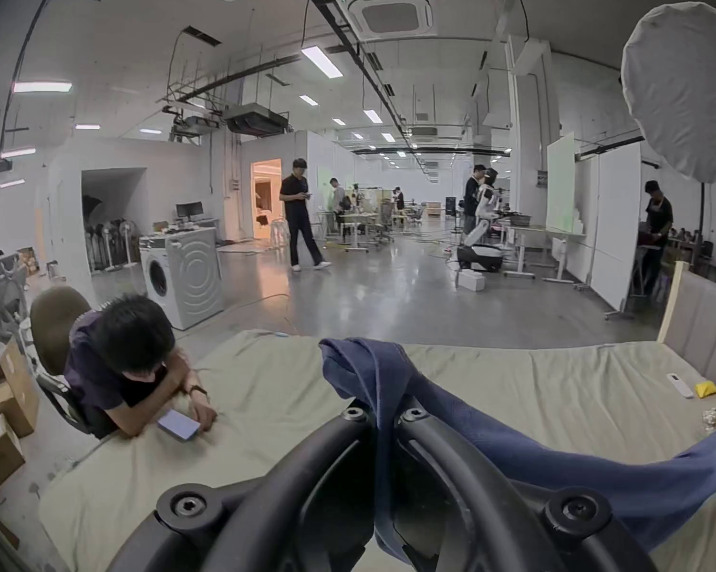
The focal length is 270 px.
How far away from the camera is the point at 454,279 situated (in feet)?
11.49

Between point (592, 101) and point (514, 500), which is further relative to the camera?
point (592, 101)

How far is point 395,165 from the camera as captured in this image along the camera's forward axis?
22.571ft

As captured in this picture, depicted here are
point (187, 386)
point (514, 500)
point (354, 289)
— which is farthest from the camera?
point (354, 289)

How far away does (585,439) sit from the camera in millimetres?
444

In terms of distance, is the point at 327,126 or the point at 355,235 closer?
the point at 355,235

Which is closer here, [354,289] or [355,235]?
[354,289]

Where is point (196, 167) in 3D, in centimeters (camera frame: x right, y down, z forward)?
(-450.2, -316.6, 619.5)

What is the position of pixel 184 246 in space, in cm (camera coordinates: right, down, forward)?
(-151.2, -32.6, 205.3)

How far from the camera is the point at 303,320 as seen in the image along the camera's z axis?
2.48 m

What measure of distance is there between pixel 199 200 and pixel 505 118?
8413 mm

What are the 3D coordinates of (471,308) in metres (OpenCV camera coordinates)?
(1.111, 0.230, 2.522)

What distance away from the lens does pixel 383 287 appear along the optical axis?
10.851ft

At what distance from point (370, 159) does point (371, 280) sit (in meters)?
4.72

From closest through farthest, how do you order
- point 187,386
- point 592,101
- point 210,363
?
point 187,386, point 210,363, point 592,101

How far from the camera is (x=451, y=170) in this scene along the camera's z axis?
21.215 ft

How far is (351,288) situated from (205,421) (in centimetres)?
275.9

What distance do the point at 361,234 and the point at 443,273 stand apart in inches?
113.04

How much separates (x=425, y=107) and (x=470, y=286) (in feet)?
20.31

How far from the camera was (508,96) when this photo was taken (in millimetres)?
4898

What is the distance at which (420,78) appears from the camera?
18.549ft

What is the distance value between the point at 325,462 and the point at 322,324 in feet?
7.68

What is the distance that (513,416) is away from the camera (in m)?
0.59
